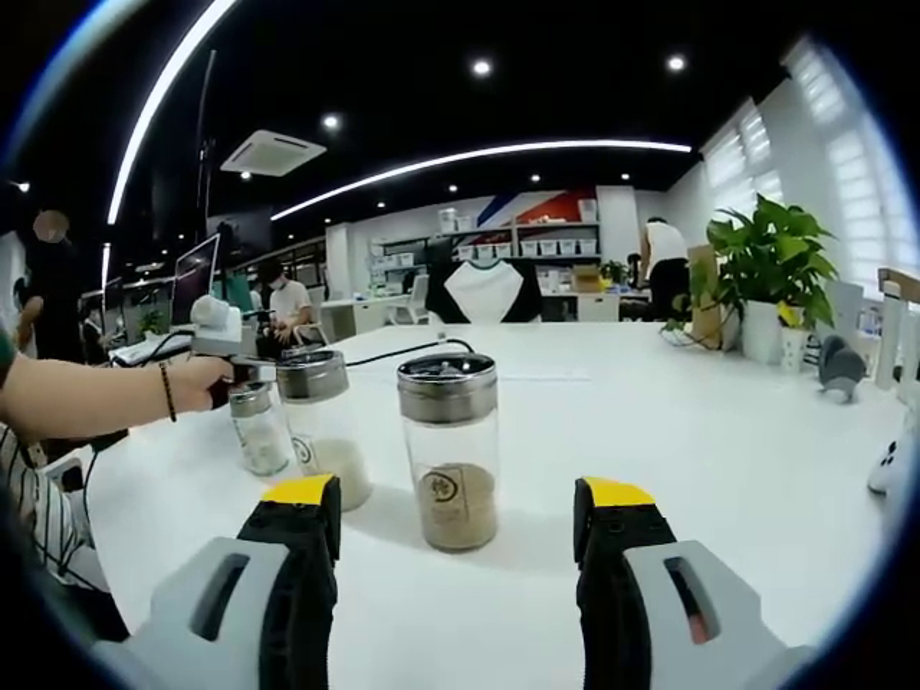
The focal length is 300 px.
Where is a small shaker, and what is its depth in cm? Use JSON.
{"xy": [260, 427], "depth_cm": 23.6}
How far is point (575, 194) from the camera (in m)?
4.459
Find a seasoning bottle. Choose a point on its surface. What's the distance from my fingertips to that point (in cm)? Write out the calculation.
Where the fingertips would meet: pixel (482, 468), depth ≈ 12.8 cm
Seasoning bottle: pixel (450, 450), depth ≈ 14.9 cm
Ahead = object depth - fingertip depth = 14.9 - 12.8 = 2.1 cm
Right of the fingertips ≈ -1.5 cm
Down from the fingertips ≈ -0.1 cm
Straight-line distance = √(ahead² + right² + down²) = √(2.1² + (-1.5)² + (-0.1)²) = 2.6 cm
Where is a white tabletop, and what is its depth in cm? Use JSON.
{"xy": [690, 431], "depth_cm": 25.2}
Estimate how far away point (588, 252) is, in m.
4.357
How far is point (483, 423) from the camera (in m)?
0.152
